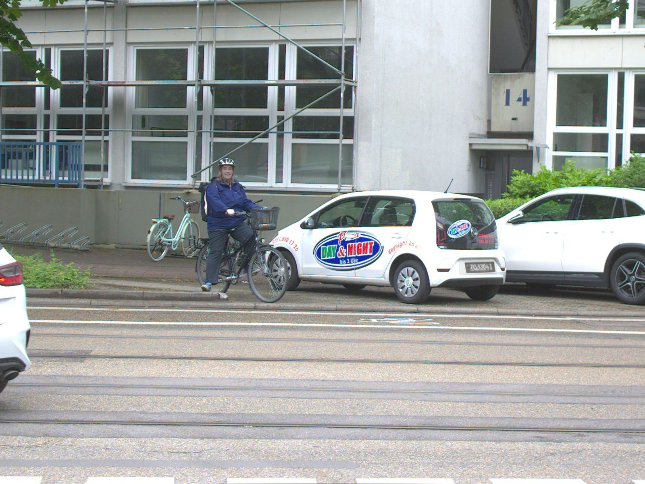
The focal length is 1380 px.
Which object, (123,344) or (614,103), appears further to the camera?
(614,103)

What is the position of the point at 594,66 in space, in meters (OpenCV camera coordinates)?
(6.29, -4.03, 31.98)

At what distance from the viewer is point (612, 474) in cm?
767

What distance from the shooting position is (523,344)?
13.4 meters

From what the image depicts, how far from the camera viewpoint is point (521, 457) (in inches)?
316

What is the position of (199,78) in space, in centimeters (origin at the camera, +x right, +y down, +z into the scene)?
(-251, -332, 2816)

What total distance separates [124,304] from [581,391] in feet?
25.3

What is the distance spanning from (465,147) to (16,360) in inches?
949

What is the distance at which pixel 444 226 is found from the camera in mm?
17862

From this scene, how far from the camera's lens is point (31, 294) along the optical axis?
27.3ft

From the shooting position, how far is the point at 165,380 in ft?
34.0

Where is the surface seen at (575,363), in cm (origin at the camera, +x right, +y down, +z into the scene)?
(221, 105, 1209)

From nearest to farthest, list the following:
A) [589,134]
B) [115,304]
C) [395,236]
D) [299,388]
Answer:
[299,388] → [115,304] → [395,236] → [589,134]

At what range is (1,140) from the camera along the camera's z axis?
28121 millimetres

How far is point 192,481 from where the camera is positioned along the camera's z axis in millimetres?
7287

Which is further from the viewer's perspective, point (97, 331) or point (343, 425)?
point (97, 331)

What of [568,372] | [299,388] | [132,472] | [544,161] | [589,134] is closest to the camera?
[132,472]

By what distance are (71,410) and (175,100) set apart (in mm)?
21591

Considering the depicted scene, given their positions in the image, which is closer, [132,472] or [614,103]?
[132,472]

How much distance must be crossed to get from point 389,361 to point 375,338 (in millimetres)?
1592

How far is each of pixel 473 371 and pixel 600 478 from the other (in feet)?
12.4

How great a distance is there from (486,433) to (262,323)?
651cm

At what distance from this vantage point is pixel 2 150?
28.1 meters
